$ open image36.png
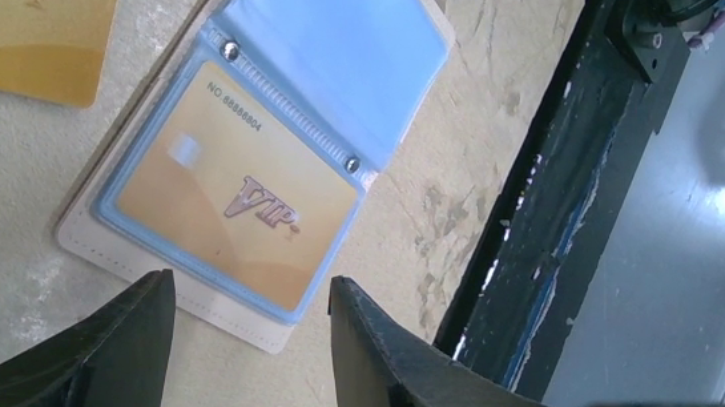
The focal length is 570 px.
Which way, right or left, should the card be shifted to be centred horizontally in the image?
right

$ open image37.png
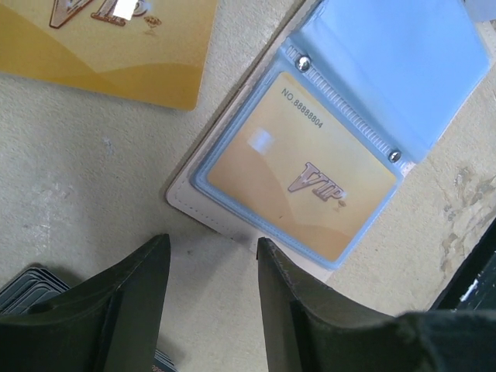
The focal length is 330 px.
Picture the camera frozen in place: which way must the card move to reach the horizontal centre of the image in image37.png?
right

